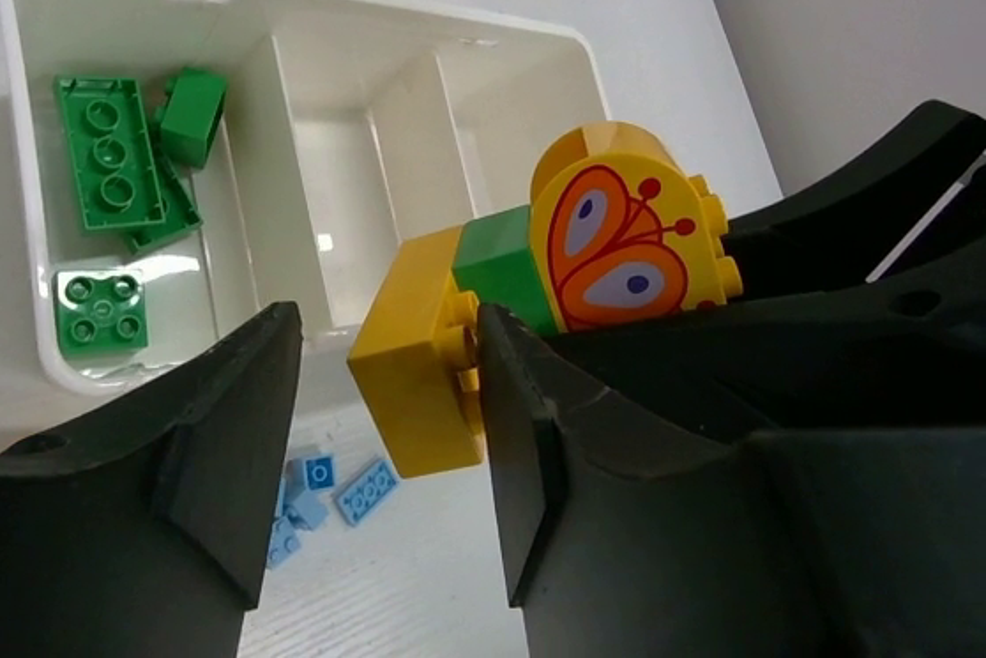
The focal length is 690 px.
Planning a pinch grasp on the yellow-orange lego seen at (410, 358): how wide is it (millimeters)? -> 25
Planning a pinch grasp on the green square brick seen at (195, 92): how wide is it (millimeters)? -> 21
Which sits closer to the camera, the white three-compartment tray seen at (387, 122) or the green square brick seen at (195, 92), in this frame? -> green square brick
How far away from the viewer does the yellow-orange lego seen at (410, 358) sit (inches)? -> 5.5
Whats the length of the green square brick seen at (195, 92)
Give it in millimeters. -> 41
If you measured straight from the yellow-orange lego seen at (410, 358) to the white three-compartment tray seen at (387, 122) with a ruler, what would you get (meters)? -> 0.246
